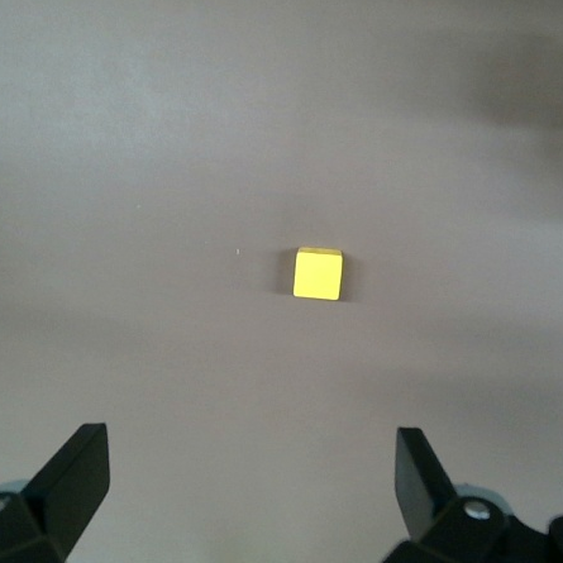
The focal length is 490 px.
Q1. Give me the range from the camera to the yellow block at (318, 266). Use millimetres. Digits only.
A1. 533

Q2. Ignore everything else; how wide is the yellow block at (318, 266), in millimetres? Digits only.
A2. 49

